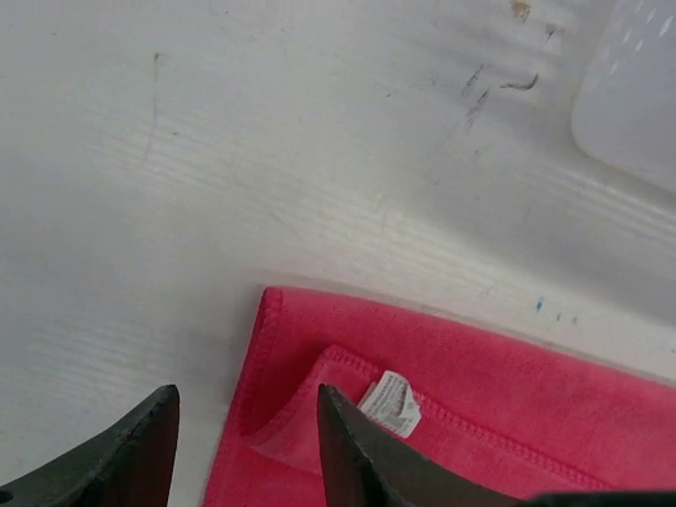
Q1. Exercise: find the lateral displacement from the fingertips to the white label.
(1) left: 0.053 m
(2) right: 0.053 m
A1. 2

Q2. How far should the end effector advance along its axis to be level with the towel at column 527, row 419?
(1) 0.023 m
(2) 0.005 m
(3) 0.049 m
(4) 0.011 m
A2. 1

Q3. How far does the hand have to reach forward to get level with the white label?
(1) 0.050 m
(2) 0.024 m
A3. 2

